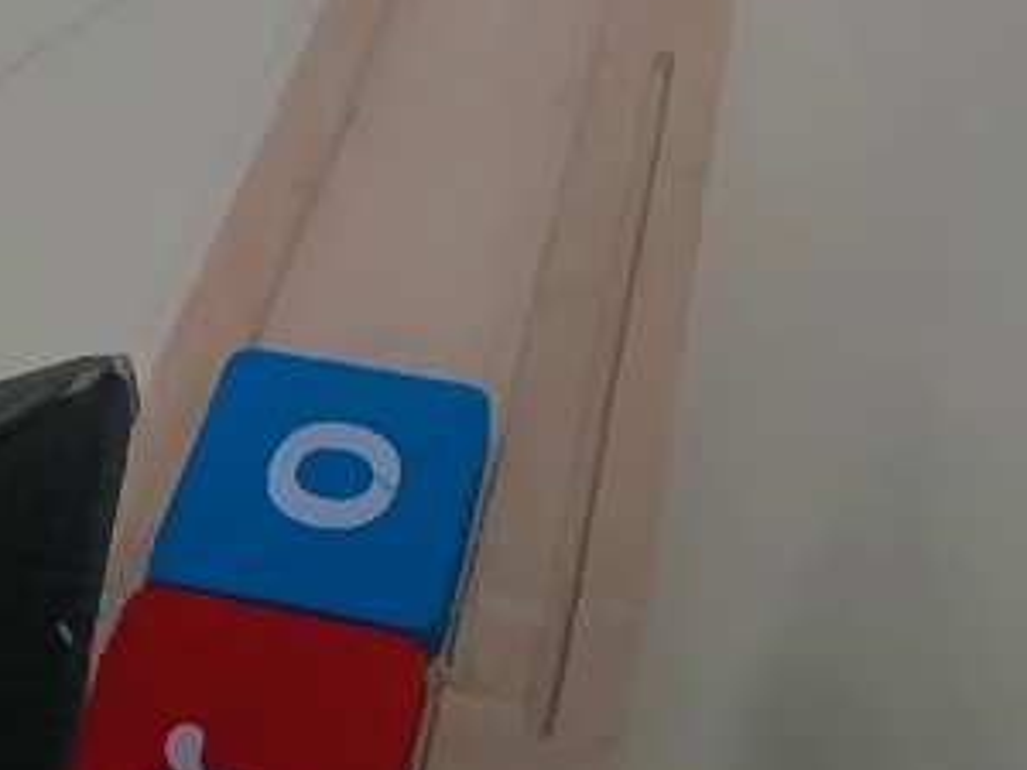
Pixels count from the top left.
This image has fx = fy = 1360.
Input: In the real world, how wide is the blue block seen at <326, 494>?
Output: 3.0 centimeters
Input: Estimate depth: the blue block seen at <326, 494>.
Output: 13.8 centimeters
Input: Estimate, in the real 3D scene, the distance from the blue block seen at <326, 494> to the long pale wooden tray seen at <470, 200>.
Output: 6.1 centimeters
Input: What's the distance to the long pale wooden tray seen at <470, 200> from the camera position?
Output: 18.7 centimeters
